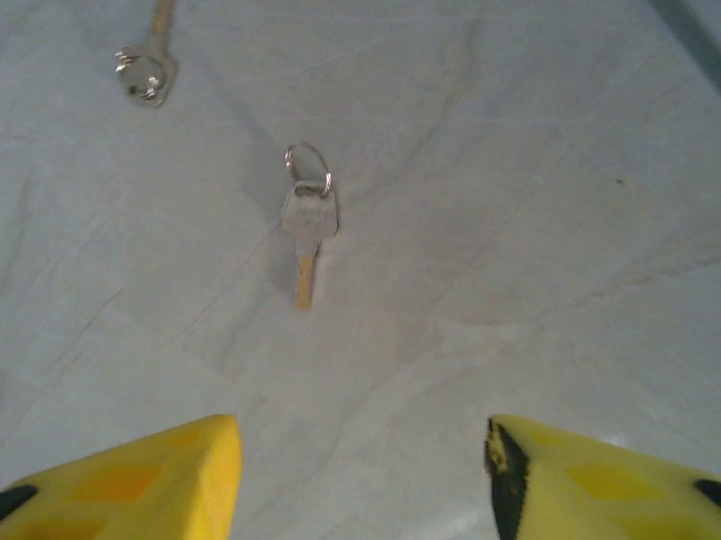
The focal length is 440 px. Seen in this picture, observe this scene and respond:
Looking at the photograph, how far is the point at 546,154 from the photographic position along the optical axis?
0.159 metres

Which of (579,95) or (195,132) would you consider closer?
(579,95)

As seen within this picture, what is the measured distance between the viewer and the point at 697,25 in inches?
5.78

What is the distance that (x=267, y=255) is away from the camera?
18.4 cm

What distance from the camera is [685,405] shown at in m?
0.156

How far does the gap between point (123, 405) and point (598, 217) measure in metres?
0.216

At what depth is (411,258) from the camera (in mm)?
172

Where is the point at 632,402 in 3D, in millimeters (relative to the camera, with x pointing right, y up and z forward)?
(101, -48, 160)

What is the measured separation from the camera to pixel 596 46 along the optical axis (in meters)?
0.153

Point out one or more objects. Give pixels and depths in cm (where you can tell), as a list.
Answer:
- ring (147, 70)
- small silver key (308, 225): 17.9 cm

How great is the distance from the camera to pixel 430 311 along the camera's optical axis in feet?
0.563

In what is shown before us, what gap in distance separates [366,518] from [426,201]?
13.3cm

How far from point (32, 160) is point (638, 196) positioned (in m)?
0.255

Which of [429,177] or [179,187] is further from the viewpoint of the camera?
[179,187]

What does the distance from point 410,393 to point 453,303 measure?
0.040m

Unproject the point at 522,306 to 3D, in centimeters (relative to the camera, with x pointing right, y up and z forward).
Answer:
(6.2, -1.3, 16.5)

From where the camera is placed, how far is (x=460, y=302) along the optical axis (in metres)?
0.169
